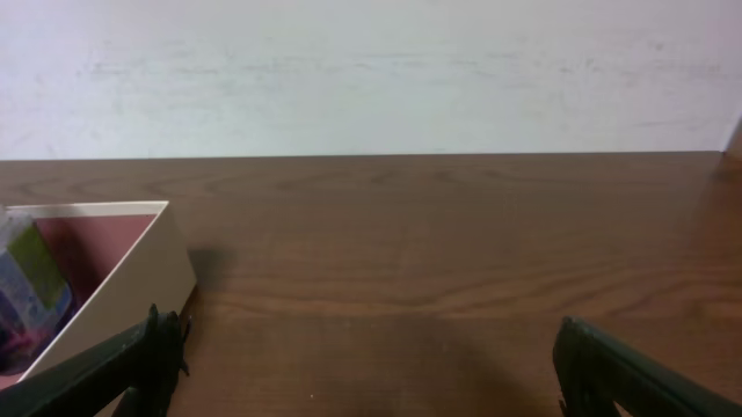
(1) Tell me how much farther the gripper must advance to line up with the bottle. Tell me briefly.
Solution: Approx. 0.156 m.
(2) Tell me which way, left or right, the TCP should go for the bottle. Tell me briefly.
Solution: Confirmed: left.
